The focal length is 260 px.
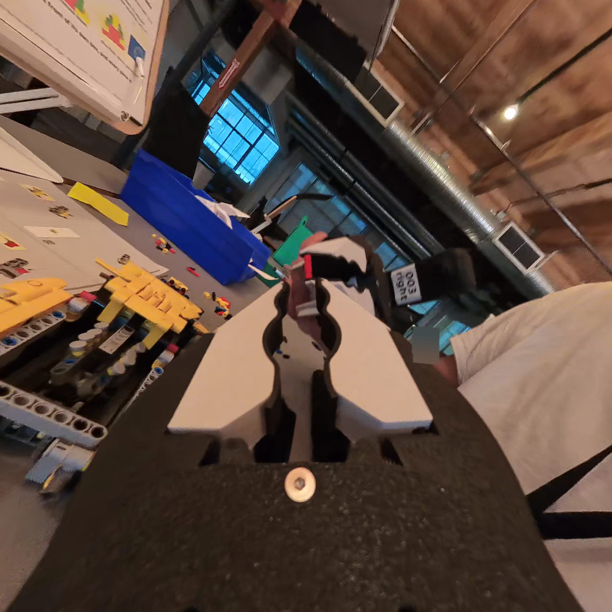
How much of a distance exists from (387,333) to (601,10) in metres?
3.338

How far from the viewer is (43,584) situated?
0.041 m

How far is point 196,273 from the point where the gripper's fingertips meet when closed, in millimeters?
375

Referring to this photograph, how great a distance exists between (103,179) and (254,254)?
1.125 feet

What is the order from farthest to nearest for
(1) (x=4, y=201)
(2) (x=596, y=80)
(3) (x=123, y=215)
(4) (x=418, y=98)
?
(4) (x=418, y=98) → (2) (x=596, y=80) → (3) (x=123, y=215) → (1) (x=4, y=201)

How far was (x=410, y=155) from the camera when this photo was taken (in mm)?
3286

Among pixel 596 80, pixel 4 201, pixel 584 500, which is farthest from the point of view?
pixel 596 80

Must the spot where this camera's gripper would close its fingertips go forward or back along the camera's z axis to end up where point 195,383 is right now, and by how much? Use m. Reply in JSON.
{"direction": "back", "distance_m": 0.078}

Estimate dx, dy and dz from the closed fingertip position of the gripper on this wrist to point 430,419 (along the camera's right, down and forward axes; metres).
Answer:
(0.032, 0.043, -0.087)

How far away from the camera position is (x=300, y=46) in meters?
3.105

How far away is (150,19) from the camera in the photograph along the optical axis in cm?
36.6

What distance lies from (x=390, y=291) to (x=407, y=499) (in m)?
0.265

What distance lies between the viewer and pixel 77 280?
244mm

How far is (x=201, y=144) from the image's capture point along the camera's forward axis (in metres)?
1.491

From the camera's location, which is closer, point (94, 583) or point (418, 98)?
point (94, 583)

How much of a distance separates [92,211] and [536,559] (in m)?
0.521

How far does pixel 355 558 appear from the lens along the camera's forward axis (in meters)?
0.041

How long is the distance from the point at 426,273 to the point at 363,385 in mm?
224

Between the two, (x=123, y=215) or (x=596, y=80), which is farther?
(x=596, y=80)

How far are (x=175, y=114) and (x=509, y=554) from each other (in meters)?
1.596

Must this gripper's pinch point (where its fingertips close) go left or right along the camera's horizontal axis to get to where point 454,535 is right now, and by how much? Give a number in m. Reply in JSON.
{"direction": "right", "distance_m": 0.025}

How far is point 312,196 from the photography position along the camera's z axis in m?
1.654

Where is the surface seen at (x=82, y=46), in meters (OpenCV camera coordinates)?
(-0.253, -0.293, 0.290)

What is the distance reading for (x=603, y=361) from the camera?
264 millimetres

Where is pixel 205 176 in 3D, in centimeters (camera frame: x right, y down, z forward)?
(-194.2, -249.4, 494.3)

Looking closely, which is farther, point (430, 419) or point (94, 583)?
point (430, 419)

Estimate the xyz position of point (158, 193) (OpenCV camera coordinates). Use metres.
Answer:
(-0.283, -0.216, 0.491)
